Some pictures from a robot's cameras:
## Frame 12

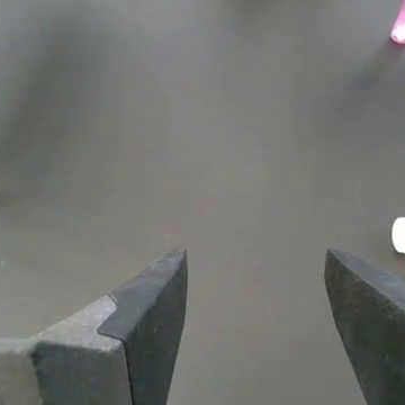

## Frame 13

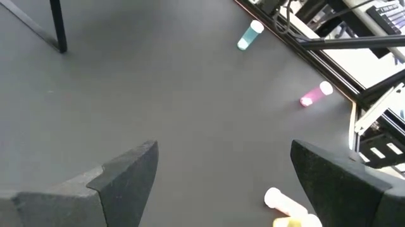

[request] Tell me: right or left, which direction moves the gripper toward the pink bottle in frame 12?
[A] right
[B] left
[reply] A
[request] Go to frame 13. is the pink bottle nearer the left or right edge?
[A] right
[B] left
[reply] A
